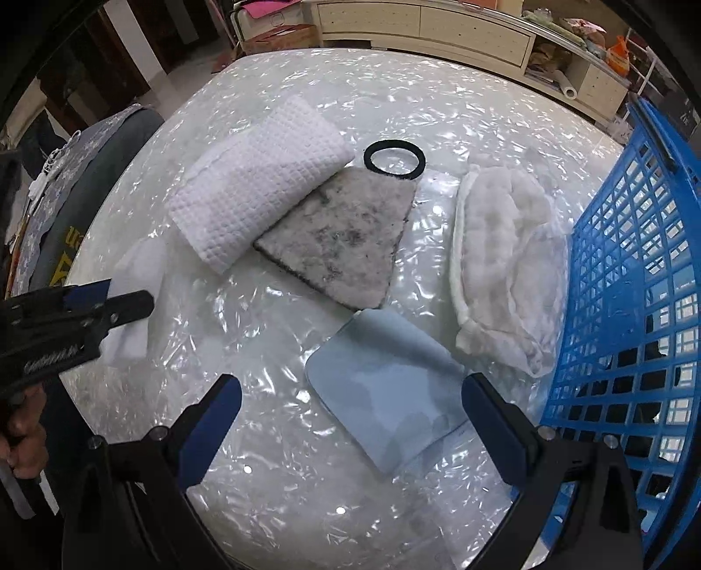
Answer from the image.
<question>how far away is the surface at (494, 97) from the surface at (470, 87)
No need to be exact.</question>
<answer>3 centimeters</answer>
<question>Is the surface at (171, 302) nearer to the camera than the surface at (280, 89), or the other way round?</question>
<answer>the surface at (171, 302)</answer>
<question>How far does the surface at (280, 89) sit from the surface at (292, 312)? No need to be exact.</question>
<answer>26 centimeters</answer>
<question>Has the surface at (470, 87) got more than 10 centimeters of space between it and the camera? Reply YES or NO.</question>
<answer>YES</answer>
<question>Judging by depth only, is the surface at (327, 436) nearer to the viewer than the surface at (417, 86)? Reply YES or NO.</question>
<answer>YES</answer>
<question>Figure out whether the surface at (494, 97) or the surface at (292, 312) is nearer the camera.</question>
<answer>the surface at (292, 312)</answer>
